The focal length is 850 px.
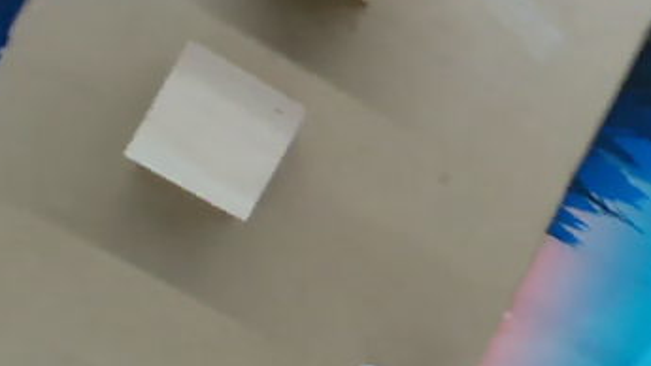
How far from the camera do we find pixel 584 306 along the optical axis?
477 millimetres

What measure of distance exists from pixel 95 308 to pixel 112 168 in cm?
7.1

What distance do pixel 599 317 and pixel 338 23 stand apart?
0.221 m

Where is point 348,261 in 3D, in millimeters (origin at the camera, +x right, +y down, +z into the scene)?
(12, 42, 454)

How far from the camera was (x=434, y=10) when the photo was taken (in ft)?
1.499

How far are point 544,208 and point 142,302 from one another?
0.731 feet

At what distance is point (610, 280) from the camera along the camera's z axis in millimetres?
479

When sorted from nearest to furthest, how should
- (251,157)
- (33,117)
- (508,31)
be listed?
(251,157) → (33,117) → (508,31)

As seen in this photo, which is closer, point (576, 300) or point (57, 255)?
point (57, 255)

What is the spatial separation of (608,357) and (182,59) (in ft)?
0.954

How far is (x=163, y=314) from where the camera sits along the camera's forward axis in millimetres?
441

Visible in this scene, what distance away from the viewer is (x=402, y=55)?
0.455 m

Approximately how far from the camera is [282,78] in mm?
447

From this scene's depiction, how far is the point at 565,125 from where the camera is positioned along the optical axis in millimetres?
470

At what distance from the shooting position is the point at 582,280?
47.7 cm

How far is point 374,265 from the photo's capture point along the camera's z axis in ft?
1.496

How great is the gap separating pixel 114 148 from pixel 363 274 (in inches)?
5.67

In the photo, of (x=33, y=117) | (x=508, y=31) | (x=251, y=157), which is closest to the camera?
(x=251, y=157)

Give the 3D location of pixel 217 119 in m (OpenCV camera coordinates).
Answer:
(-0.048, -0.028, 0.382)

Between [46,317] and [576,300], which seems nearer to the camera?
[46,317]

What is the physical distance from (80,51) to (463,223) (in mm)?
217

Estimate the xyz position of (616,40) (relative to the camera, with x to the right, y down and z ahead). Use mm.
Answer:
(162, -80, 473)

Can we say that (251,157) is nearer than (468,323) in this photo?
Yes
